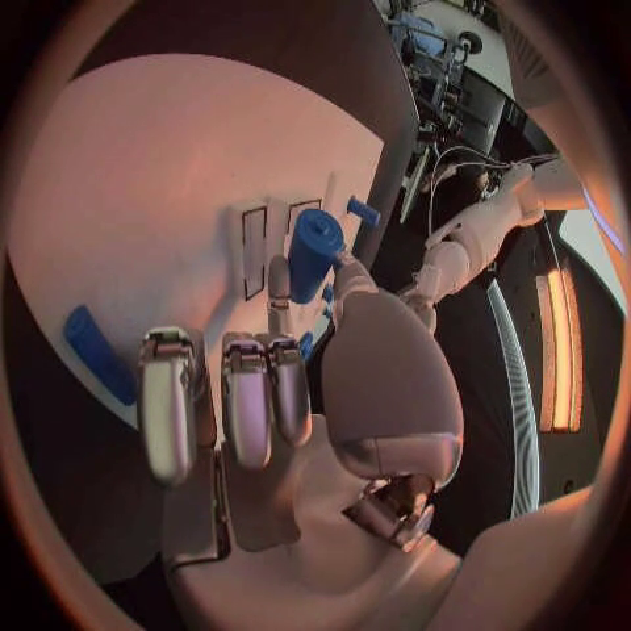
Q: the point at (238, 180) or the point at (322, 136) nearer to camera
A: point at (238, 180)
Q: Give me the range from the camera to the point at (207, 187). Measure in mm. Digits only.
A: 74
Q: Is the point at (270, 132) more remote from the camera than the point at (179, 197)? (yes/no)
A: yes
